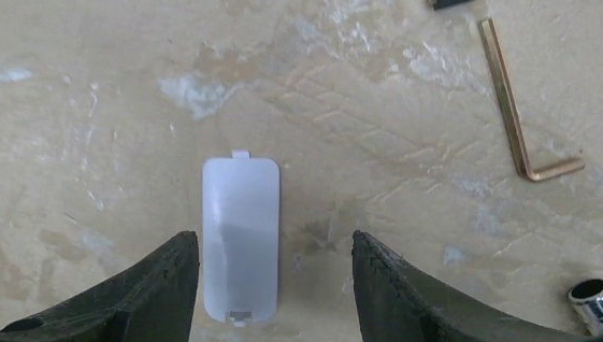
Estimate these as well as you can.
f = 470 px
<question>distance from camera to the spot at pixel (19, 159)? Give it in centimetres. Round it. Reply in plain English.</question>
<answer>From the viewpoint of this photo, the spot at pixel (19, 159) is 16 centimetres away.</answer>
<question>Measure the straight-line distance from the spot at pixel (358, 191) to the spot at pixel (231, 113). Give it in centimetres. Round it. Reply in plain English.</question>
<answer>The distance separating the spot at pixel (358, 191) and the spot at pixel (231, 113) is roughly 5 centimetres.</answer>
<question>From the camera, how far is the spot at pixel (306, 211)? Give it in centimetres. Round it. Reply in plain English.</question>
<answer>The spot at pixel (306, 211) appears at a camera distance of 17 centimetres.</answer>
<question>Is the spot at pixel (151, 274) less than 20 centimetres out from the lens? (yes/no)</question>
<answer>yes</answer>
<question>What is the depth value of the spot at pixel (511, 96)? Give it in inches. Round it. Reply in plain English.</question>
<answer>The spot at pixel (511, 96) lies at roughly 6 inches from the camera.</answer>
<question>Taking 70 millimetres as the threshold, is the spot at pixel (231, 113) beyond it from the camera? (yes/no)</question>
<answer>yes</answer>
